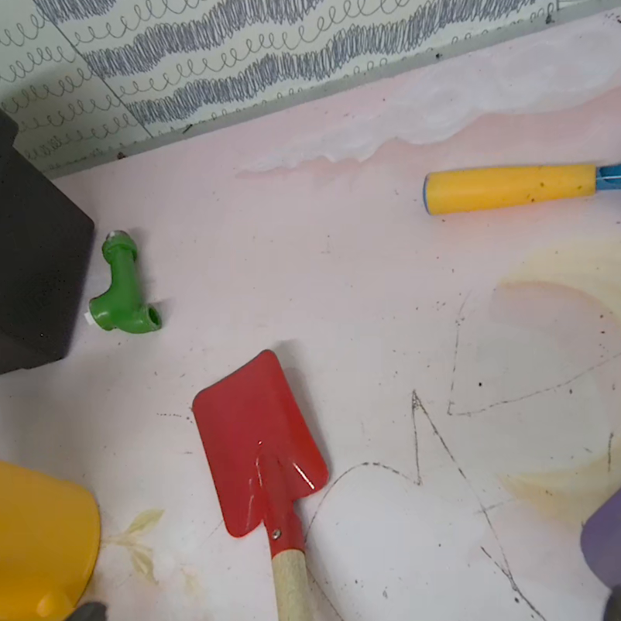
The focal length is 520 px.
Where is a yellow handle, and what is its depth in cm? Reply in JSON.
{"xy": [455, 191], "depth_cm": 32.8}
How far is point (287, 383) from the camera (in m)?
0.317
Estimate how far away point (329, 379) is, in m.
0.327
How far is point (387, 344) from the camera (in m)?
0.323
